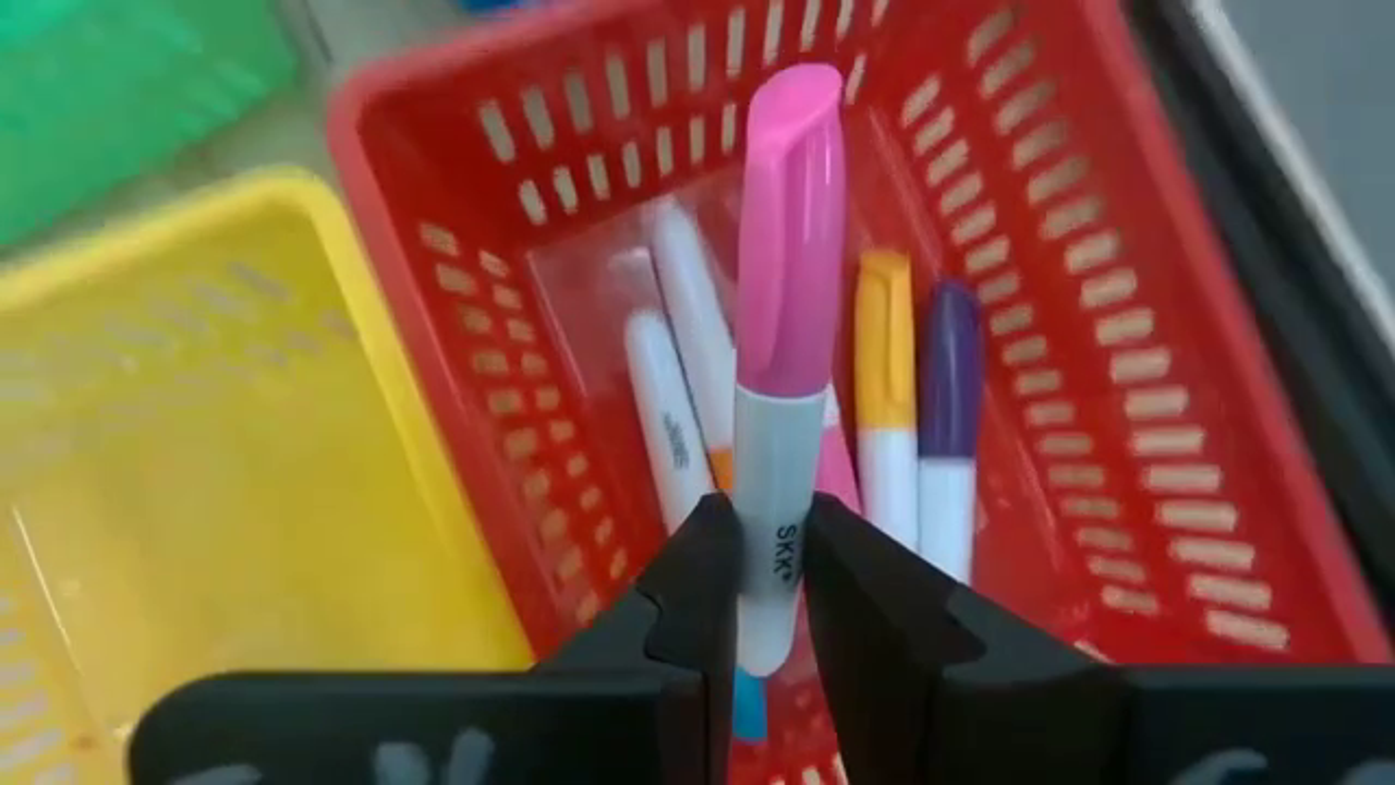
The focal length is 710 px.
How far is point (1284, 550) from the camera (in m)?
0.108
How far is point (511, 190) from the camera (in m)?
0.131
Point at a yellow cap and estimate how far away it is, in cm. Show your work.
Position in the image: (883, 317)
Opposite edges: (884, 251), (884, 426)
Size in the image = 426 - 251 = 175 px
True size ≈ 3.7 cm
Distance from the camera = focal length · true size / size in the image = 710 · 3.7 / 175 = 15.0 cm
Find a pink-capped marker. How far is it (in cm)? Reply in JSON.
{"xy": [796, 171], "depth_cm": 7.5}
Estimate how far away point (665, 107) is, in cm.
12.6
